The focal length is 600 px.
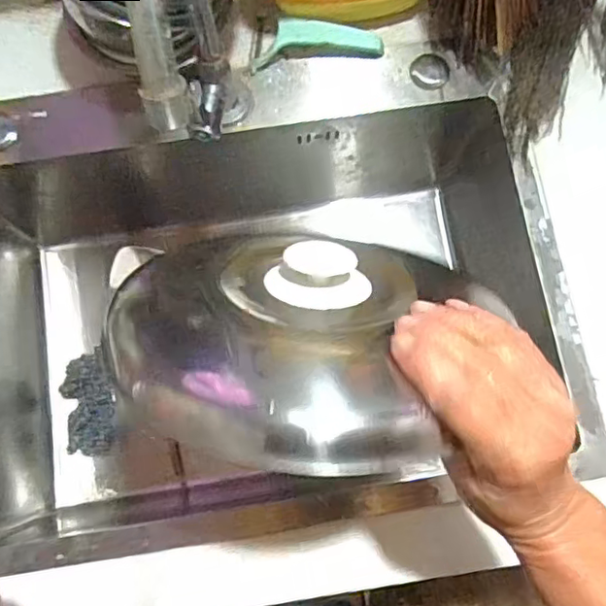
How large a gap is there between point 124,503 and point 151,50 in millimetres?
562

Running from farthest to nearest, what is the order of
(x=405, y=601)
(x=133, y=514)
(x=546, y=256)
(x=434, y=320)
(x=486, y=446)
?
(x=405, y=601), (x=133, y=514), (x=546, y=256), (x=434, y=320), (x=486, y=446)

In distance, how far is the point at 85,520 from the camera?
683 millimetres

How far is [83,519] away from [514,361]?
0.561 m

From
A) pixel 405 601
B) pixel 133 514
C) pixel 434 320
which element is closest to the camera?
pixel 434 320

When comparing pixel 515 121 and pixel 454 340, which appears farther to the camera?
pixel 515 121

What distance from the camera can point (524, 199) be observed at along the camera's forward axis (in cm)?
55.3

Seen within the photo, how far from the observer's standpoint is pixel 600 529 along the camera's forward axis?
32.9 centimetres

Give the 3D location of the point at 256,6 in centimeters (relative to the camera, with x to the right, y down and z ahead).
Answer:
(-4.4, -28.6, 57.9)

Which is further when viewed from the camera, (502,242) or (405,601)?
(405,601)

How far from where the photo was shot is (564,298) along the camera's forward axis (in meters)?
0.528

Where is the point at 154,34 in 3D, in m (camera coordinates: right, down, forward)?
(-0.068, -0.124, 0.277)

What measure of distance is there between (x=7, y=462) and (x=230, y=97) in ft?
1.383

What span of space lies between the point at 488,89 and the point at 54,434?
587 millimetres

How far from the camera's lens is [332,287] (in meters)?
0.378

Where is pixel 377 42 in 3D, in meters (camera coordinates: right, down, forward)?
(0.070, -0.246, 0.566)

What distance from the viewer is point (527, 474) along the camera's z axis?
0.281 metres

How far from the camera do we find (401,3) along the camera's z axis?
56.1 centimetres

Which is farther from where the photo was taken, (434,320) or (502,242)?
(502,242)

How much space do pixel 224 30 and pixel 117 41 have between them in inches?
4.47

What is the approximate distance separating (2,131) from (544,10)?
0.503 meters

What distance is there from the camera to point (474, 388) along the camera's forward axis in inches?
11.31

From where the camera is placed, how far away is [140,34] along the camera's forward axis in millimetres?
275
